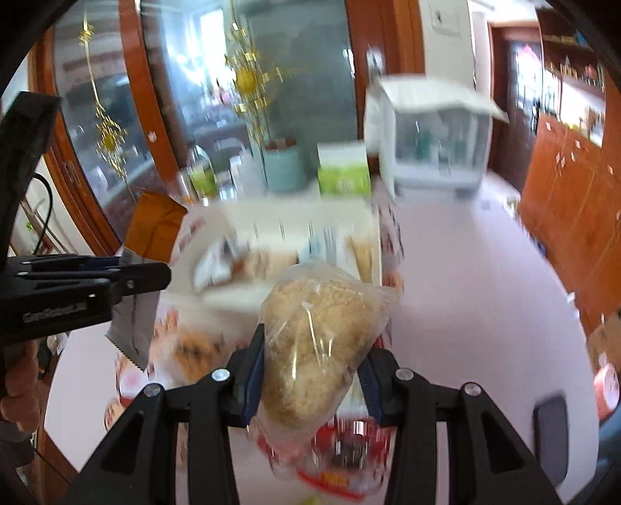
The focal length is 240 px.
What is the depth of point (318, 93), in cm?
51.7
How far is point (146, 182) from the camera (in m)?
1.401
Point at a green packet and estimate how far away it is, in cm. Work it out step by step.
Location: (352, 179)
Endpoints: (318, 182), (370, 179)
Apparent span = √((370 − 318)² + (182 − 179)²) = 52 px
Physical span ≈ 12.7 cm
Distance from the camera = focal length × physical span ÷ apparent span = 240 × 12.7 ÷ 52 = 58.6 cm
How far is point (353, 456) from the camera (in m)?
0.187
